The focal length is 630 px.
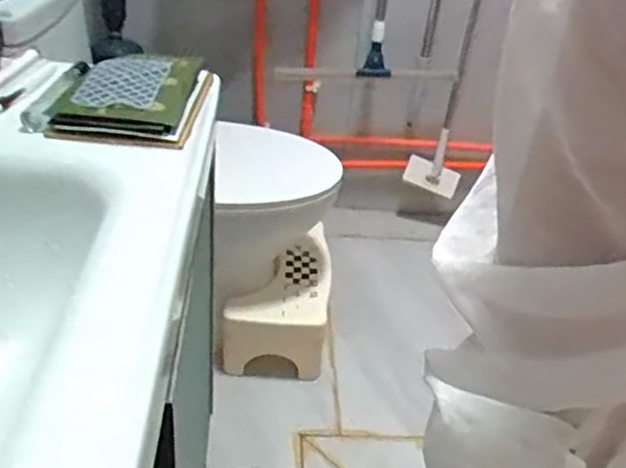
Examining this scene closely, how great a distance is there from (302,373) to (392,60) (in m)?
0.855

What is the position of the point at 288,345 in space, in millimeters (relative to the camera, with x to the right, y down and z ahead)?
(-52, 242, 1371)

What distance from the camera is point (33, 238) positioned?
0.481 meters

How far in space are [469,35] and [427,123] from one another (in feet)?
0.871

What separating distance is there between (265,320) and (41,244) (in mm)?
841

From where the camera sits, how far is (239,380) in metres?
1.336

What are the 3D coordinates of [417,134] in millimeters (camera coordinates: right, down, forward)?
(305, -292, 1843)

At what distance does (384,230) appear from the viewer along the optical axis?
191.8 cm

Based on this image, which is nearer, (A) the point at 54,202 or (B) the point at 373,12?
(A) the point at 54,202

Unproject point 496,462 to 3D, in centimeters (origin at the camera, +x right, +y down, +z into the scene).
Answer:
(7.6, 9.5, 26.2)

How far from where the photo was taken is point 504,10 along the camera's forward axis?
173.0 cm

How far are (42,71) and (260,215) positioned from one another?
2.100 feet

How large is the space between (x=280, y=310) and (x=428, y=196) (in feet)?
2.856

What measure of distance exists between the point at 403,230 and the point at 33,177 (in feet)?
4.997

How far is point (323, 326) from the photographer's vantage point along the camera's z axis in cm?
136.0

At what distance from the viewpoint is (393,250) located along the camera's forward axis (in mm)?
1896

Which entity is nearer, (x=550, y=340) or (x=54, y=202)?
(x=550, y=340)

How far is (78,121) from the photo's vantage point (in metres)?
0.510

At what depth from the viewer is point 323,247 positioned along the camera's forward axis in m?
1.526

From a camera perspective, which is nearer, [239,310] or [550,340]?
[550,340]

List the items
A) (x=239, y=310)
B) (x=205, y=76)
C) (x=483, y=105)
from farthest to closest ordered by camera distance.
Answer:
1. (x=483, y=105)
2. (x=239, y=310)
3. (x=205, y=76)

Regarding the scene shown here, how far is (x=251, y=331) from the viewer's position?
4.393ft

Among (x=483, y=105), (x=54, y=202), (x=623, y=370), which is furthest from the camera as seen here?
(x=483, y=105)
